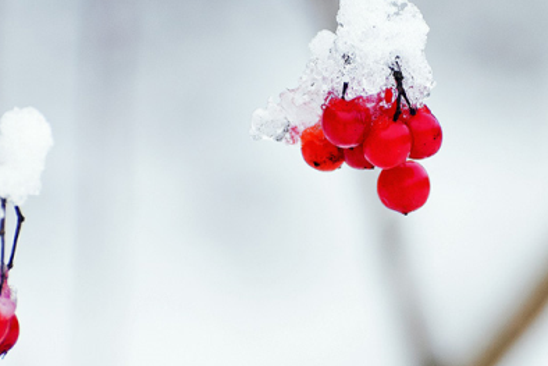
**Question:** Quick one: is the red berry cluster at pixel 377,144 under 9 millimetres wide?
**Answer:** no

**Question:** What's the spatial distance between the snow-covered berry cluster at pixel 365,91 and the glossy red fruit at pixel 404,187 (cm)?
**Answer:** Straight line: 1.9 centimetres.

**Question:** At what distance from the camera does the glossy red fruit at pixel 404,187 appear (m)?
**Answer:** 0.105 metres, roughly.

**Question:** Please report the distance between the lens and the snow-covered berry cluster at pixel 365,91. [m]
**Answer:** 0.102 metres.

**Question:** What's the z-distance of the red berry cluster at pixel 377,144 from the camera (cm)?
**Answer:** Its depth is about 10.0 centimetres.

